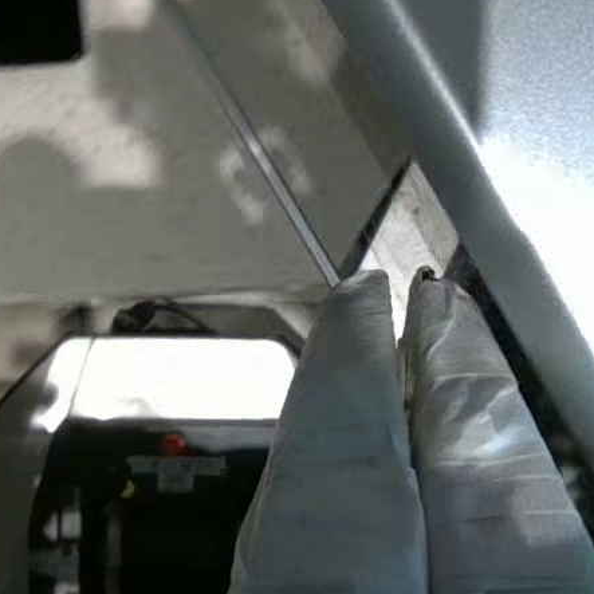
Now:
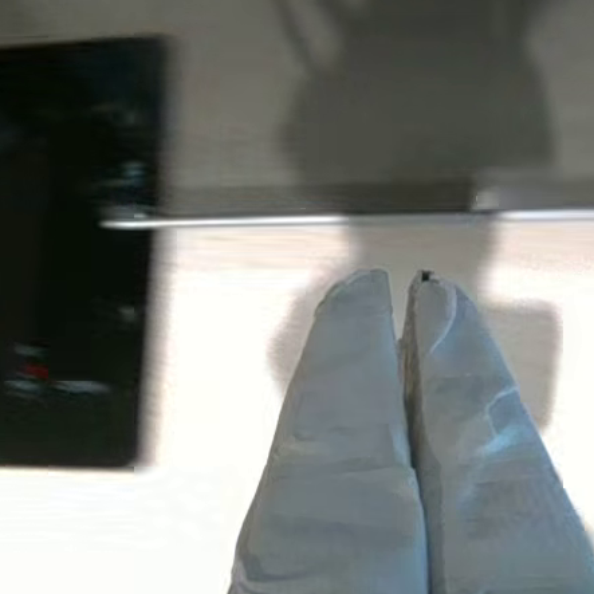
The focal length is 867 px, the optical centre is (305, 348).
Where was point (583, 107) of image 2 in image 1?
out of view
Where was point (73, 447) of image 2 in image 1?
out of view
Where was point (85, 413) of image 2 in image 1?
out of view
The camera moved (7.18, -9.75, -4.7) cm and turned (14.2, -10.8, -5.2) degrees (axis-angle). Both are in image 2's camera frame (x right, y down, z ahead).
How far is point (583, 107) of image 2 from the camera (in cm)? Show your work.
In image 1: out of view, so can't triangulate
Estimated depth ~ 28.9 cm
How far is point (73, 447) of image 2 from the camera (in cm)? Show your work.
In image 1: out of view, so can't triangulate
Estimated depth ~ 46.4 cm
